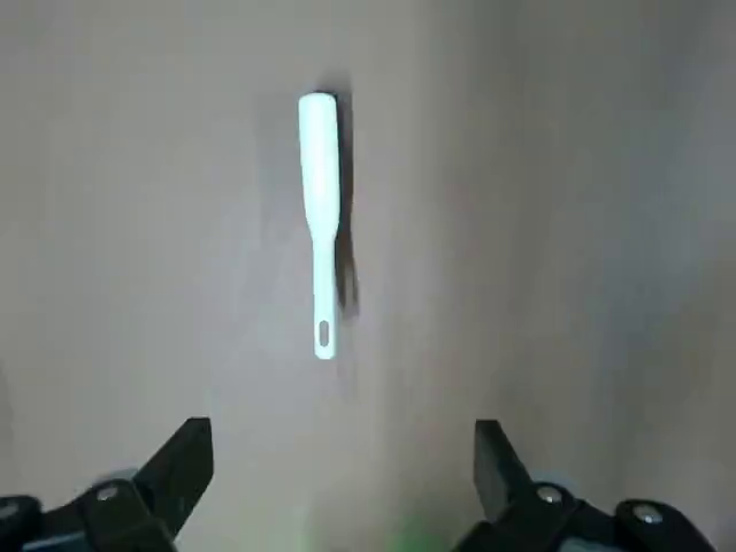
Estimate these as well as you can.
Q1. Check whether the camera can see a brush. Reply YES or NO.
A1. YES

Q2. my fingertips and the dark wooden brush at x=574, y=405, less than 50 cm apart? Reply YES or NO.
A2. Not in this picture

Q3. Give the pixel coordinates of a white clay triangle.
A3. No white clay triangle in this image

